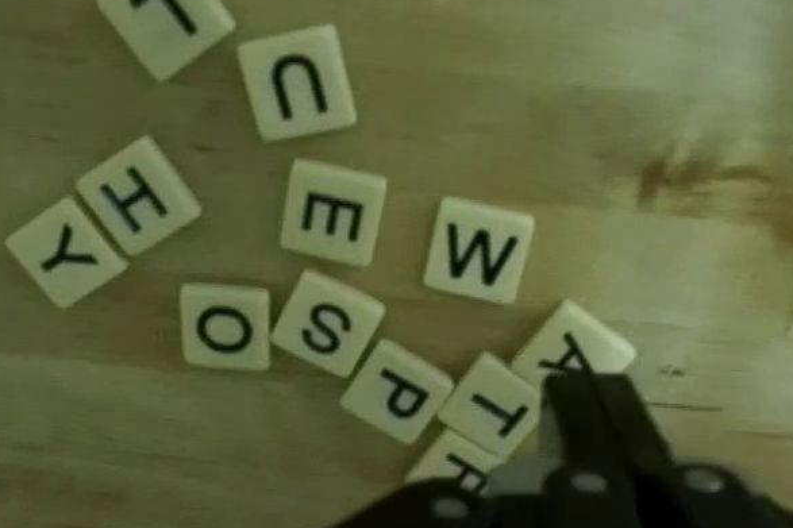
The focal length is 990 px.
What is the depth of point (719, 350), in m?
0.204
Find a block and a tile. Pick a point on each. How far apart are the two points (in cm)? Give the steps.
Block: pixel (158, 3), depth: about 18.0 cm
Tile: pixel (62, 250), depth: about 20.4 cm
Gap in the image plane: about 5.0 cm
Depth gap = 20.4 - 18.0 = 2.4 cm
Straight-line distance = sqrt(gap in the image plane^2 + depth gap^2) = sqrt(5.0^2 + 2.4^2) = 5.5 cm
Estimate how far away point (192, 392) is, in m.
0.221
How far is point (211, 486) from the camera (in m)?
0.232
